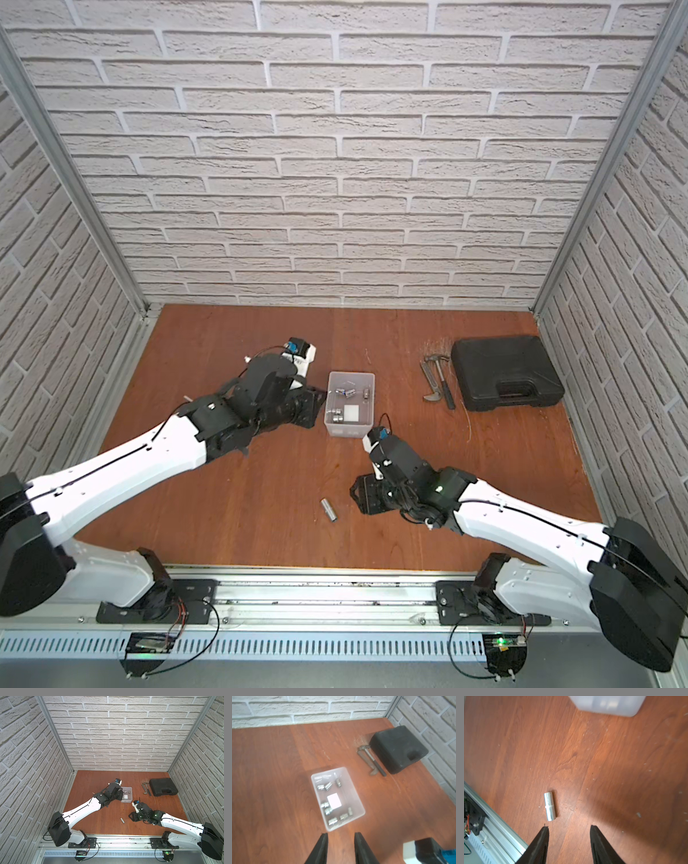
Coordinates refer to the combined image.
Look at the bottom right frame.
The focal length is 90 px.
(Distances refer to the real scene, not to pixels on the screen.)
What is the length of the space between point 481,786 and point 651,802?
0.429 metres

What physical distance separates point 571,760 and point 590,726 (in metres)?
0.062

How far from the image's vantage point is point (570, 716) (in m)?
0.176

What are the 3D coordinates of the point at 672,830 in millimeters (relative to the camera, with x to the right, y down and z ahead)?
(116, 56, 122)

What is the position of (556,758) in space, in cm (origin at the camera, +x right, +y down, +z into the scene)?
(-3.9, -4.0, 18.4)

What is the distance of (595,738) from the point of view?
157 mm

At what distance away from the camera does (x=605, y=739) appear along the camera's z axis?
0.151m

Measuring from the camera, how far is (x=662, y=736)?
0.415 feet

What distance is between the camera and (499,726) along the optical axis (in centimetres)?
26.3

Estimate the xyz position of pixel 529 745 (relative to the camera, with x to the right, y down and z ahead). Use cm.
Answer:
(-11.0, -7.5, 21.3)

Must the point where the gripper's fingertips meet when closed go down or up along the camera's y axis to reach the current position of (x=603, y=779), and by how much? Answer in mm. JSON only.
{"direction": "up", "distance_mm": 50}

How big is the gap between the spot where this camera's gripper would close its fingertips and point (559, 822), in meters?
0.088

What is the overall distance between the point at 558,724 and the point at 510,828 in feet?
0.837

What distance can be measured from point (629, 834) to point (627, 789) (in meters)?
0.059

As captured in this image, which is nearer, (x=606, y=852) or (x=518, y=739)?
(x=606, y=852)

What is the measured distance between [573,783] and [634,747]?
0.104m

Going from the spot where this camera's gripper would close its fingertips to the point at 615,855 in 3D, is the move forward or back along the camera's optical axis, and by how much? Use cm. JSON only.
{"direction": "back", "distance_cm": 3.3}

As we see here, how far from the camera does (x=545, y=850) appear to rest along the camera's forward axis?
87 mm

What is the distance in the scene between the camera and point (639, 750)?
5.31 inches

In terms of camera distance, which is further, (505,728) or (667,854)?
(505,728)

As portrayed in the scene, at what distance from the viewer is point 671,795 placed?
123mm

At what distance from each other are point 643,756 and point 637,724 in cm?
4.3

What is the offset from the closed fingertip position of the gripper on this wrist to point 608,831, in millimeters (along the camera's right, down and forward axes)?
(54, 22, 50)

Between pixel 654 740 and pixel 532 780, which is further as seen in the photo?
pixel 532 780

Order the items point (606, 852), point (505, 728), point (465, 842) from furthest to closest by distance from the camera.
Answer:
point (465, 842) → point (505, 728) → point (606, 852)

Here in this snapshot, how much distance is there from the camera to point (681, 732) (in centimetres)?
12.1

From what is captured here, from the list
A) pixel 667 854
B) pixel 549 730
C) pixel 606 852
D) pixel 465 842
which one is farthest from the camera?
pixel 465 842
